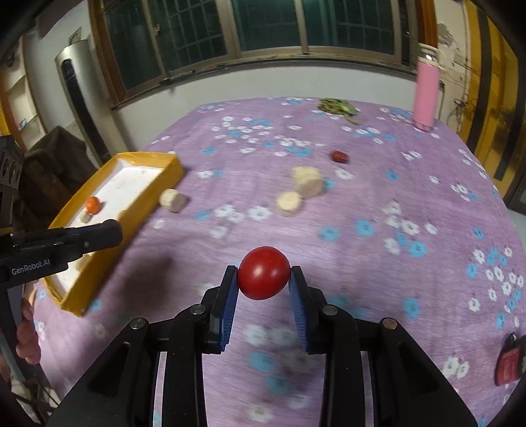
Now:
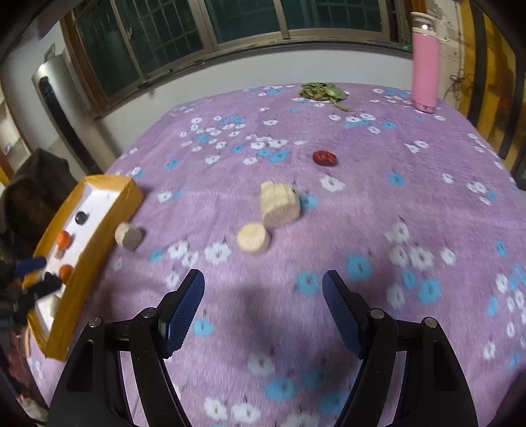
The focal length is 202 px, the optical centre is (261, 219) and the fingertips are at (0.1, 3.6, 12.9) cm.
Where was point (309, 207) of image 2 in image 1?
[329, 187]
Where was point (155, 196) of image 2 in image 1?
[195, 173]
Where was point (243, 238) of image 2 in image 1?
[282, 201]
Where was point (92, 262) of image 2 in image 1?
[131, 222]
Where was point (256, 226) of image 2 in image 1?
[292, 194]
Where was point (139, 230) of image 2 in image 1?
[183, 197]
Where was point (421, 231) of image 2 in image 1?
[410, 210]
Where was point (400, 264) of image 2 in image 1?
[394, 227]
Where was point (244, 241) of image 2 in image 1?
[283, 203]
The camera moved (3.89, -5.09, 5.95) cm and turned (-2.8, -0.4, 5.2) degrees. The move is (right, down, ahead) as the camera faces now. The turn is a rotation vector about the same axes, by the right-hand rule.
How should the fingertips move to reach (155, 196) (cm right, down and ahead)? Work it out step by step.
Match in image 1: (195, 173)
Lens distortion: too large to triangulate
Estimated depth: about 27.1 cm
Right of the camera: about -15.8 cm
Down from the camera: about -3.4 cm
From the fingertips = (right, down, depth) - fingertips = (-15.8, -3.4, 27.1) - (0.1, 3.6, 12.9) = (-15.9, -7.0, 14.2) cm
Between the fingers? no
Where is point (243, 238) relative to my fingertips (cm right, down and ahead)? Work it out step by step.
Match in image 1: (282, 201)
Lens distortion: small
With the camera's turn undone = (282, 201) rotated by (2.8, 0.4, -5.2) degrees = (281, 189)
Parallax in y = 189 - 238 = -49 px
Pixels from centre = 189 - 219 = -30 px
Depth = (focal length * move down - pixels from centre * move ahead) / parallax = (202 * (-5.09) - (-30) * 5.95) / (-49) = (-1028.18 - (-178.5)) / (-49) = -849.68 / (-49) = 17.3 cm
Right of the camera = (x - centre x) * depth / focal length = (243 - 261) * 17.3 / 202 = -1.5 cm
Down from the camera = (y - centre y) * depth / focal length = (238 - 219) * 17.3 / 202 = 1.6 cm
From the fingertips = (right, down, depth) - fingertips = (-1.5, 1.6, 17.3) - (0.1, 3.6, 12.9) = (-1.6, -2.0, 4.4) cm
Between the fingers? no
